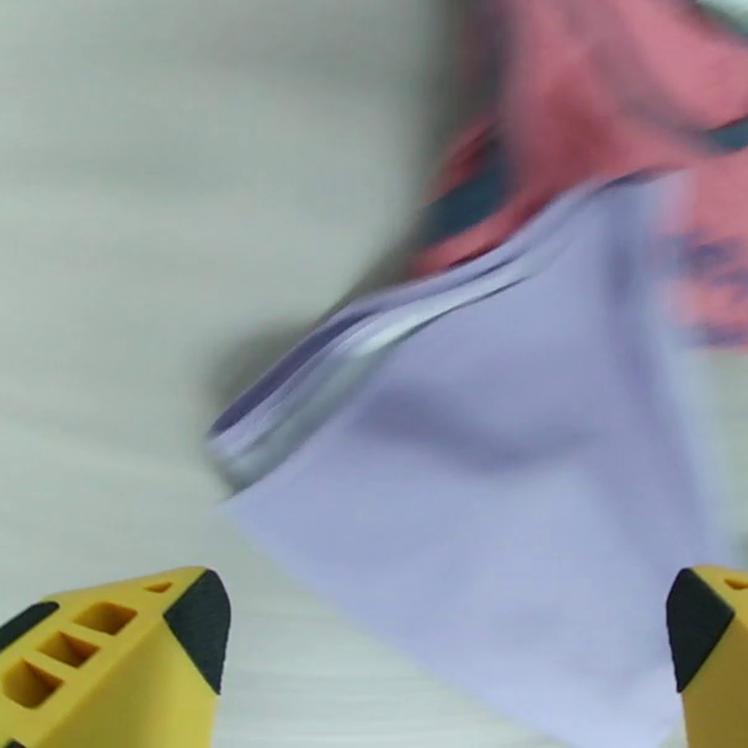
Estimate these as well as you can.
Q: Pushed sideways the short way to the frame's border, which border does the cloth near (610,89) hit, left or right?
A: Right.
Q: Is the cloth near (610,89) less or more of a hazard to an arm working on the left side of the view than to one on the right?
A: Less.
